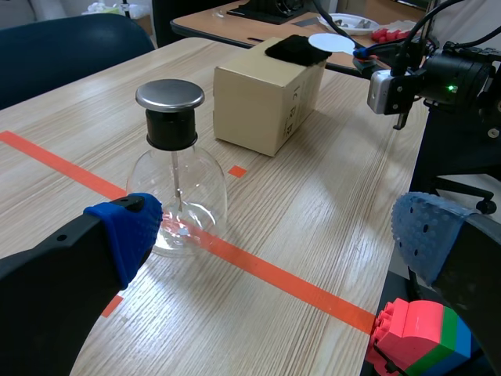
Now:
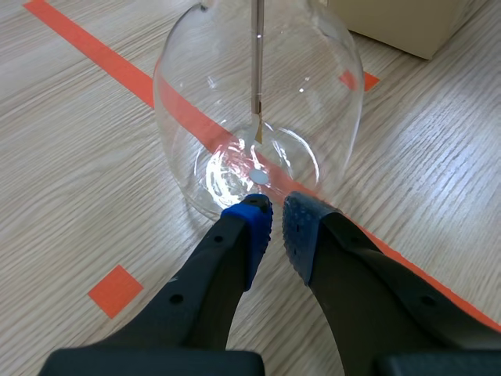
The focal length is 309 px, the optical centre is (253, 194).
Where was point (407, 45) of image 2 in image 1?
[260, 149]
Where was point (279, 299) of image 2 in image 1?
[201, 290]
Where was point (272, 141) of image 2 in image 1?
[188, 211]
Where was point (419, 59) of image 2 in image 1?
[268, 156]
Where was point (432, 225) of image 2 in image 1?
[276, 242]
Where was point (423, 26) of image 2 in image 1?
[265, 141]
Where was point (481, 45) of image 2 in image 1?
[300, 147]
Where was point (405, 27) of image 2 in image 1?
[257, 141]
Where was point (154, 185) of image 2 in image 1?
hidden
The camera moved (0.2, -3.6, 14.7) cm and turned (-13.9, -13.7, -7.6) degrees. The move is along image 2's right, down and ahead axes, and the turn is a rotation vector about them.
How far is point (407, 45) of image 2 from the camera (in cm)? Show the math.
Same point in image 1: (260, 149)
Lens distortion: small
Corrected for the turn = (260, 149) rotated by (13.9, 13.7, 7.6) degrees = (351, 71)
Shift in x = 351 − 407 = -56 px
Pixels from centre = 351 − 253 = 98 px
Depth = (focal length × move right − pixels from centre × move ahead) ÷ shift = (309 × 0.2 − 98 × 14.7) ÷ (-56) = (61.8 − 1440.6) ÷ (-56) = -1378.8 ÷ (-56) = 24.6 cm
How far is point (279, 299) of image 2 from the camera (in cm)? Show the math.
Same point in image 1: (201, 290)
Lens distortion: small
Corrected for the turn = (201, 290) rotated by (13.9, 13.7, 7.6) degrees = (269, 209)
Shift in y = 209 − 299 = -90 px
Pixels from centre = 209 − 194 = 15 px
Depth = (focal length × move down − pixels from centre × move ahead) ÷ shift = (309 × (-3.6) − 15 × 14.7) ÷ (-90) = (-1112.4 − 220.5) ÷ (-90) = -1332.9 ÷ (-90) = 14.8 cm
